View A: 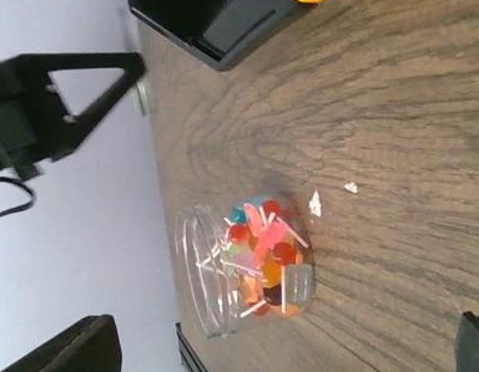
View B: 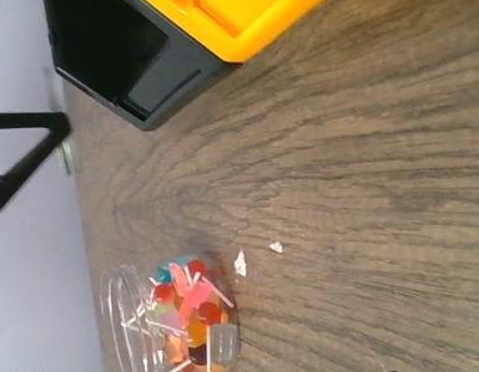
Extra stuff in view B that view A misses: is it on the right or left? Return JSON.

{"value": "right"}

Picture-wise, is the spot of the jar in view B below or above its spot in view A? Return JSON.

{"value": "below"}

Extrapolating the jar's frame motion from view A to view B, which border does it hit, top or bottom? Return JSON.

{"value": "bottom"}

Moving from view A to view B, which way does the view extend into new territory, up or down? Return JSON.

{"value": "up"}

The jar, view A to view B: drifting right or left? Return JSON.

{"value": "left"}

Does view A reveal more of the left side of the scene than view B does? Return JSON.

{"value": "yes"}

